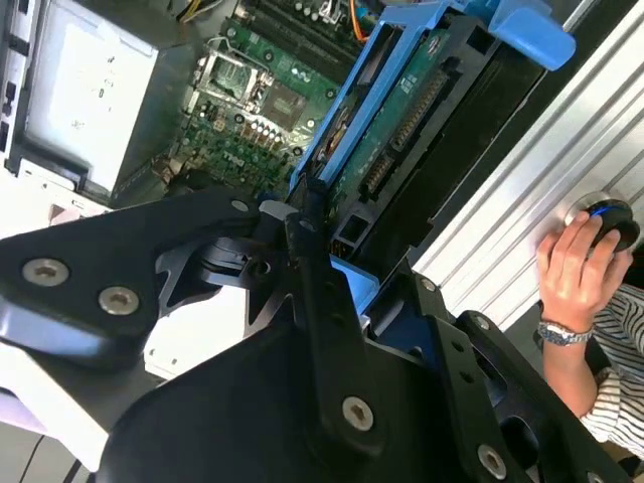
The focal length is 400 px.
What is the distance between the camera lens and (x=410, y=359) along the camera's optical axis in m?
0.095

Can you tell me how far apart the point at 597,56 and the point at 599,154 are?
112mm

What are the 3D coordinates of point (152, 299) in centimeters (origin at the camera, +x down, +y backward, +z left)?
(1.1, -7.3, 3.1)

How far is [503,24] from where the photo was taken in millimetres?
96

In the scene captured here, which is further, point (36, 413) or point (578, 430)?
point (578, 430)

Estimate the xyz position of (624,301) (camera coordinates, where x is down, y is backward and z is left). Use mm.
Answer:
(118, -736, -567)

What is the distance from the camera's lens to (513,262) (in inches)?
21.63

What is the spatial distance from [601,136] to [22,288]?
0.557 metres

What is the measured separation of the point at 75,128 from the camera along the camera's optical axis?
1.040 feet

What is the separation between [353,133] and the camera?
0.489ft

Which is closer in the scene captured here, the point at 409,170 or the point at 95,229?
the point at 95,229

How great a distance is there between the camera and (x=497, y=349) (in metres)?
0.112

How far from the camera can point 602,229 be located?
46.3 cm

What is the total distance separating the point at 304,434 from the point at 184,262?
0.052 metres

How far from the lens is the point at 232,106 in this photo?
441 mm

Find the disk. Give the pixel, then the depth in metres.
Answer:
(396, 140), 0.119 metres

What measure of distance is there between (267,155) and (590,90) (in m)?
0.367

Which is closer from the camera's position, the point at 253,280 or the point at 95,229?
the point at 95,229

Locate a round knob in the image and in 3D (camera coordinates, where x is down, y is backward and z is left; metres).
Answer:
(609, 216), at (-0.025, -0.465, -0.340)
